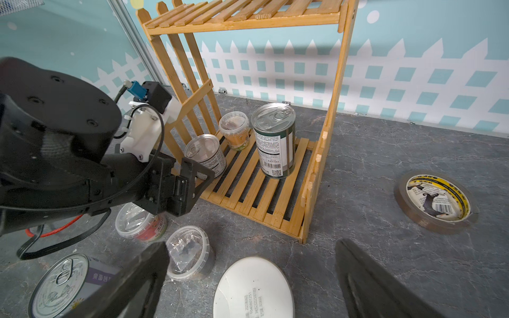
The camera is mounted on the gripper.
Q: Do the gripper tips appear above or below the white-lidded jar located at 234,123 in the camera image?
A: Below
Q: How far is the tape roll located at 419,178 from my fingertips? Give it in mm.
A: 388
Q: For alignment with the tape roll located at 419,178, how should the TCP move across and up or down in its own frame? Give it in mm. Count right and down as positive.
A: 309, 95
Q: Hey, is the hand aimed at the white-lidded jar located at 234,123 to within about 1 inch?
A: No
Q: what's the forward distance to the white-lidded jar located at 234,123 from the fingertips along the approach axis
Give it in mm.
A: 341
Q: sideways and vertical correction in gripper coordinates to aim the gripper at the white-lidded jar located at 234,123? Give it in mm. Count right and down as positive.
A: -42, 38
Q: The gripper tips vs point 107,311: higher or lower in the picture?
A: Higher
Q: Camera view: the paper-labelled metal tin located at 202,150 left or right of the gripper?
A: left
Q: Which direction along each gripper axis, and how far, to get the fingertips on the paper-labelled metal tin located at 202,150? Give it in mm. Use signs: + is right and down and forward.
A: -105, 74, 277
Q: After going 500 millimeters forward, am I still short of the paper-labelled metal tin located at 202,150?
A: No
